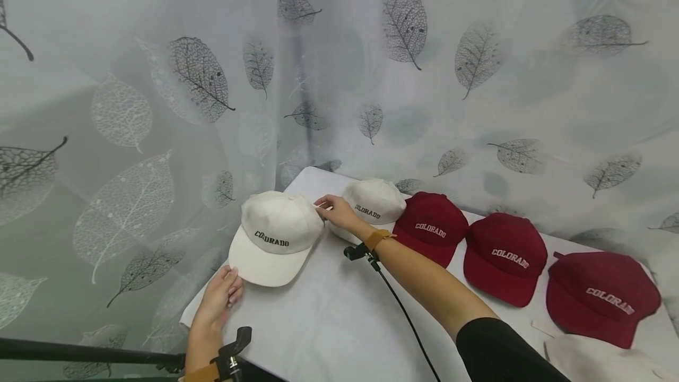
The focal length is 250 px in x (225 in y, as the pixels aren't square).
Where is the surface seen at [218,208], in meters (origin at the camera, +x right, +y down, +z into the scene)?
(-0.254, 0.041, 0.534)

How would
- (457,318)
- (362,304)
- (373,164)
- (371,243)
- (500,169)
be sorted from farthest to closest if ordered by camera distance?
1. (373,164)
2. (500,169)
3. (362,304)
4. (371,243)
5. (457,318)

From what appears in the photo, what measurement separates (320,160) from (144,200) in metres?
0.584

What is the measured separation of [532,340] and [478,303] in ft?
0.983

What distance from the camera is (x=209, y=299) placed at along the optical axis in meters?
0.483

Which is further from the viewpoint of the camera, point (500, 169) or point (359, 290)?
point (500, 169)

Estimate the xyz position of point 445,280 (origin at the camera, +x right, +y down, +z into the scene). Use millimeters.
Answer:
(177, 161, 408)

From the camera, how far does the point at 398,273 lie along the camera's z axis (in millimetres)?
468

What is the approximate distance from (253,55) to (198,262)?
1.603ft

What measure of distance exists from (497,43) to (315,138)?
1.691 ft

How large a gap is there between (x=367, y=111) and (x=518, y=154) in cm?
39.8

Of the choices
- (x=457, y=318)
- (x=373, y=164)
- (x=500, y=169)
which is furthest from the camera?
(x=373, y=164)

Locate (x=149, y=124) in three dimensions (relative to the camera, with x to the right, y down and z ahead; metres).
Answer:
(-0.224, -0.088, 0.298)

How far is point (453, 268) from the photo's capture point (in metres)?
0.641

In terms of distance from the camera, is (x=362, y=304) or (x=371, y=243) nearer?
(x=371, y=243)

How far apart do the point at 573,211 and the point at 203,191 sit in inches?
34.16

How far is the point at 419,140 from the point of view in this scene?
68.4 cm

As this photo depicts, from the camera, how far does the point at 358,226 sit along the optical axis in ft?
1.775

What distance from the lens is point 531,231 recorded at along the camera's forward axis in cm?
60.1

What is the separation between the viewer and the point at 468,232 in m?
0.683

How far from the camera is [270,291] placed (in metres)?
0.606

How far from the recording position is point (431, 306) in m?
0.414
